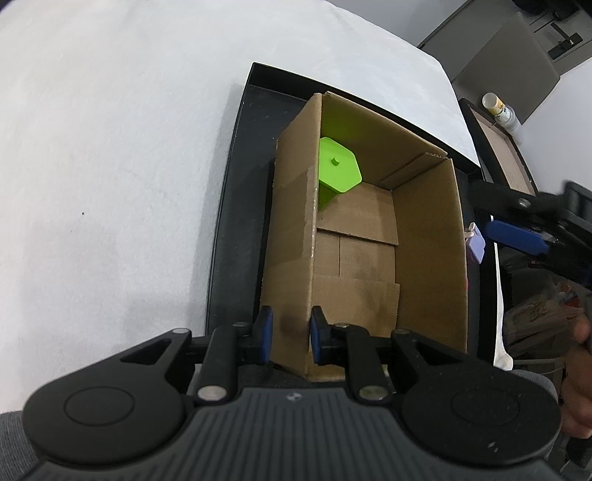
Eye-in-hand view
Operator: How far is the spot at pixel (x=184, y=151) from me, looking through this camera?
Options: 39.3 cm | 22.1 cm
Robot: 22.1 cm
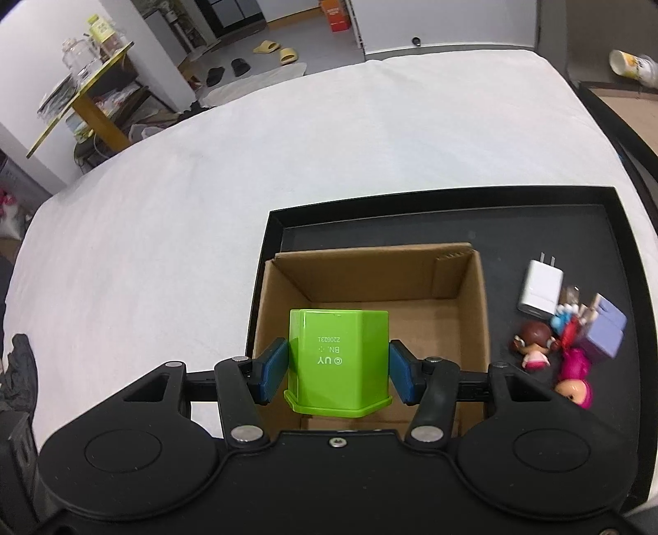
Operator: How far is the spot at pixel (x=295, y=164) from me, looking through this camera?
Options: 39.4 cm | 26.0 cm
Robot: 39.4 cm
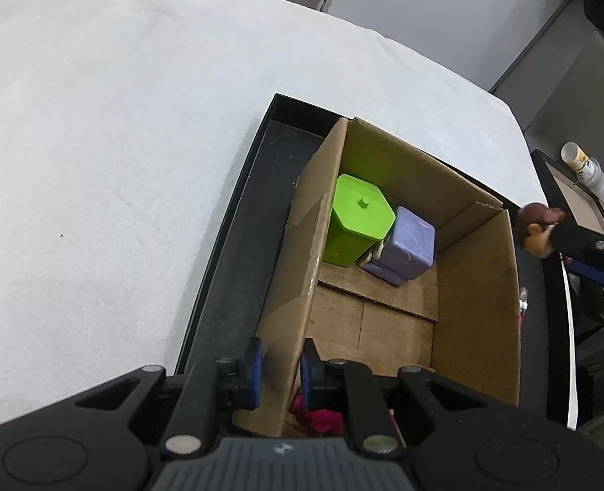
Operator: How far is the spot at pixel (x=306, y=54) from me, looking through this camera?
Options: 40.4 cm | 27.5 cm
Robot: 40.4 cm
